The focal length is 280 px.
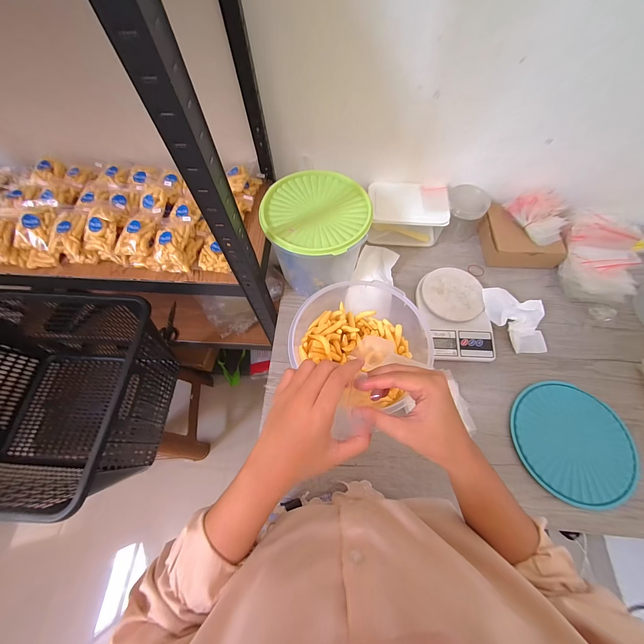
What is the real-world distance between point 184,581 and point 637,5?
1.267 m

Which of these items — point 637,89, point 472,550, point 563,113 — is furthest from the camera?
point 563,113

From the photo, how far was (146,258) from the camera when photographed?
0.574m

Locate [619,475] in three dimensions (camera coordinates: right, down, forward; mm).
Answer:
(516, 266, 483)

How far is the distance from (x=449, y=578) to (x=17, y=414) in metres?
1.169

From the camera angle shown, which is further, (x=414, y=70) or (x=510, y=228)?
(x=510, y=228)

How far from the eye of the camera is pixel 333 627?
19.1 cm

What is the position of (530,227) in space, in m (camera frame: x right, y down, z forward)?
(0.488, -0.221, 0.651)

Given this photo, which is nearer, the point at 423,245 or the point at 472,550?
the point at 472,550

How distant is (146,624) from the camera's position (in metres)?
0.241

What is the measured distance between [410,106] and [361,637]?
733 mm

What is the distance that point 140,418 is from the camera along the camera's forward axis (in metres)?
0.652

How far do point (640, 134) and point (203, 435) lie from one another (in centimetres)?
173.1

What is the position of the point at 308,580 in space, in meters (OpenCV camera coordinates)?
(-0.011, 0.211, 0.227)

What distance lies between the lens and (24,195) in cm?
59.6

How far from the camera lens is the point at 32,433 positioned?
2.714 feet

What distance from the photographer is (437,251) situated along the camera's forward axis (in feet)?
2.379

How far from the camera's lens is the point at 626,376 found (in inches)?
21.99

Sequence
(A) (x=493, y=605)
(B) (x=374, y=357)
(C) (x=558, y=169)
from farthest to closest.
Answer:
(C) (x=558, y=169) > (B) (x=374, y=357) > (A) (x=493, y=605)

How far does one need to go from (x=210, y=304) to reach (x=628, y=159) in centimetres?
125.8

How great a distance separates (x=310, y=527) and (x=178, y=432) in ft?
3.271

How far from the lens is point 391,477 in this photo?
497 millimetres

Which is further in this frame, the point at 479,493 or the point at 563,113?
the point at 563,113
